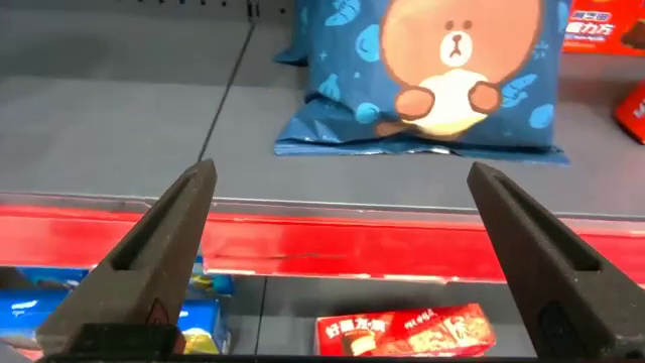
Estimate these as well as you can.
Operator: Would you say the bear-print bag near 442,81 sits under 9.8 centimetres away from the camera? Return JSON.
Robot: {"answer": false}
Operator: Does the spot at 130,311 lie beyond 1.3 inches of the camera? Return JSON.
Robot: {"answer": true}
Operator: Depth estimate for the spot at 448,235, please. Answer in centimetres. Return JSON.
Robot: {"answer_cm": 20.0}
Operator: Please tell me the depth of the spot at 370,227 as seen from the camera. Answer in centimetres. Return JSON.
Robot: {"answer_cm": 19.8}
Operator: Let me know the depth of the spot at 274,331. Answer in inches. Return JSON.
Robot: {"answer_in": 21.4}
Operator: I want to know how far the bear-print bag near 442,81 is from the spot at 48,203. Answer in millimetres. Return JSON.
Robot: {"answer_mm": 250}
